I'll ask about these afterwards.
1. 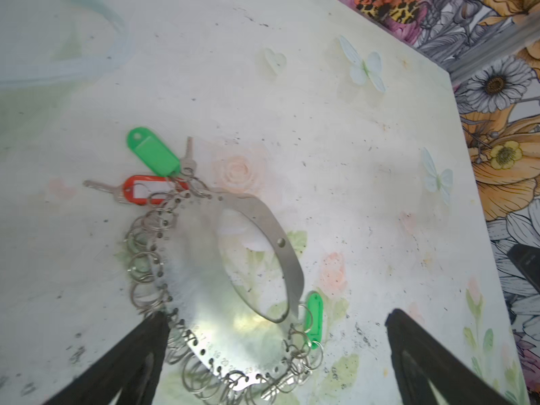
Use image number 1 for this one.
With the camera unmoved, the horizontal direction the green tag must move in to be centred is right.
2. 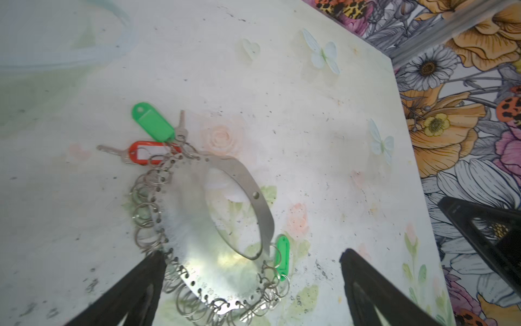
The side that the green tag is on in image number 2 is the left.
